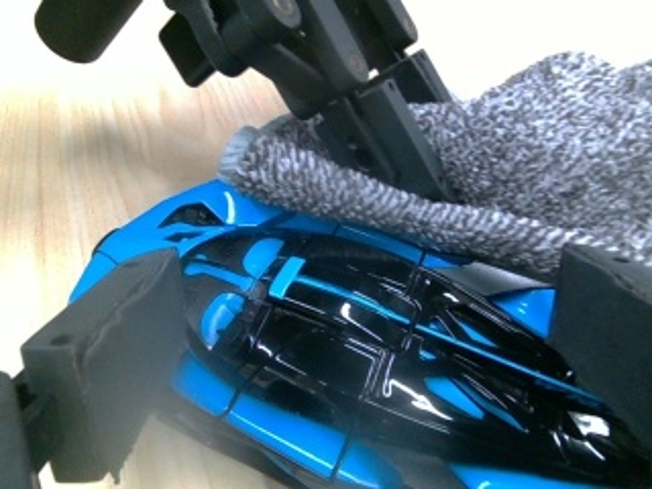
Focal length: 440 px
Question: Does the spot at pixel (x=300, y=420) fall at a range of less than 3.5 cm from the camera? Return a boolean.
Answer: False

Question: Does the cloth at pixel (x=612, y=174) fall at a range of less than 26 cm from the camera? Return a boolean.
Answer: True

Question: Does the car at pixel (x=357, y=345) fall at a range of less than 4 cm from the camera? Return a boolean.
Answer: False

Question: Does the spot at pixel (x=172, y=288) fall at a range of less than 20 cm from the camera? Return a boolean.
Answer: True

